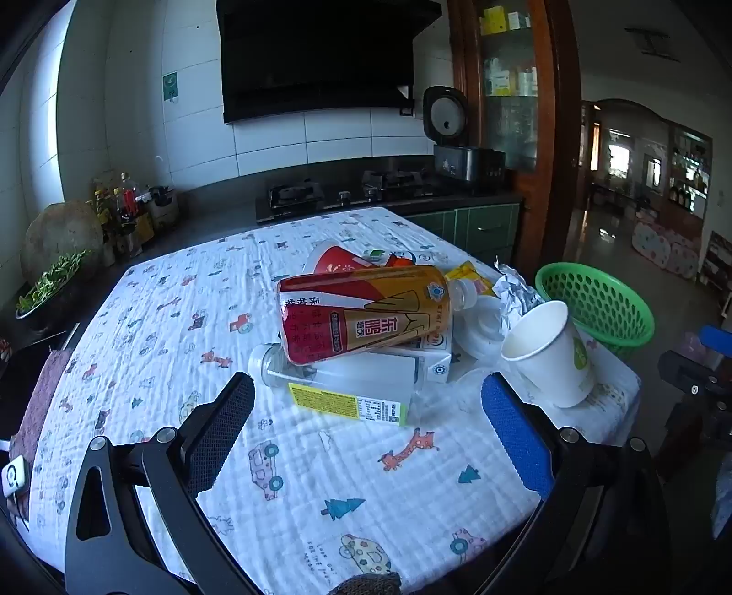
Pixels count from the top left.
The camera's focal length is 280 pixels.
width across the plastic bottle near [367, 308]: 0.06 m
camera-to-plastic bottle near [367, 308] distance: 0.21 m
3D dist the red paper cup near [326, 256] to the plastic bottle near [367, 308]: 0.15 m
